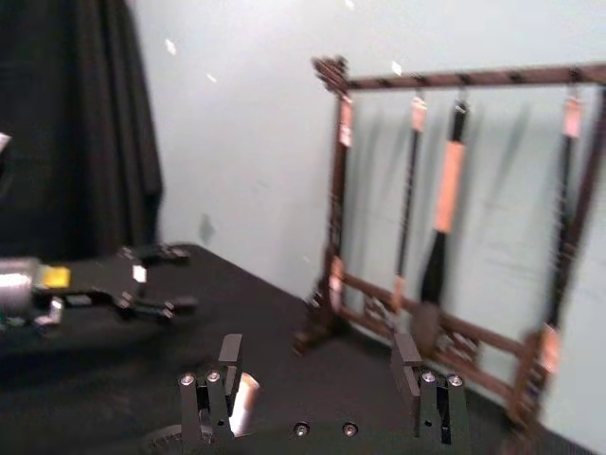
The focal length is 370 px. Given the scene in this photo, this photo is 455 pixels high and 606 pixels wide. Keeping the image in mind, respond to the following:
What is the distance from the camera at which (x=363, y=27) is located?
46.9 cm

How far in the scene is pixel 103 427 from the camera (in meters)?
0.359

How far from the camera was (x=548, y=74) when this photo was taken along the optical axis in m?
0.278

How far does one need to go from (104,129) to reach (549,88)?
2.965 ft

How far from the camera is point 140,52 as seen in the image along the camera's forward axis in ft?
3.093

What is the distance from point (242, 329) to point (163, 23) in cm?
72.7

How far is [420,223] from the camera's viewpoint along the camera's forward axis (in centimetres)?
45.1

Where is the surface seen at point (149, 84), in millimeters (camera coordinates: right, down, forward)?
(-391, -369, 956)

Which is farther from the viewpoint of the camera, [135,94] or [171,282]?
[135,94]

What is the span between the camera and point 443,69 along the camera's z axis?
404 mm

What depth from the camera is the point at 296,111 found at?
1.915 ft

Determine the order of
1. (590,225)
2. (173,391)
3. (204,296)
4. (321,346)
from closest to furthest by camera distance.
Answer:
1. (590,225)
2. (173,391)
3. (321,346)
4. (204,296)

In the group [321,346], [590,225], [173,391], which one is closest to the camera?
[590,225]

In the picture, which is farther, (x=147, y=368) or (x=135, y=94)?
(x=135, y=94)

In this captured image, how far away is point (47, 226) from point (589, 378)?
3.446ft

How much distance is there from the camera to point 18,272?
13.45 inches

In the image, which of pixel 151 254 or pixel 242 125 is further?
pixel 242 125

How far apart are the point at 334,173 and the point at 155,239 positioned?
82.3 cm

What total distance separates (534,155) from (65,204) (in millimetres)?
982

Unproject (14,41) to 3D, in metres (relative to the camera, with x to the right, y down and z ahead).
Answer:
(-0.602, -0.392, 0.779)

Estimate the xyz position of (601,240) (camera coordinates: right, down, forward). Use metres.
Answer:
(0.260, 0.011, 0.320)

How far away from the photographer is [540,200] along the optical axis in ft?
1.148

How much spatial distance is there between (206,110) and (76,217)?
462 millimetres
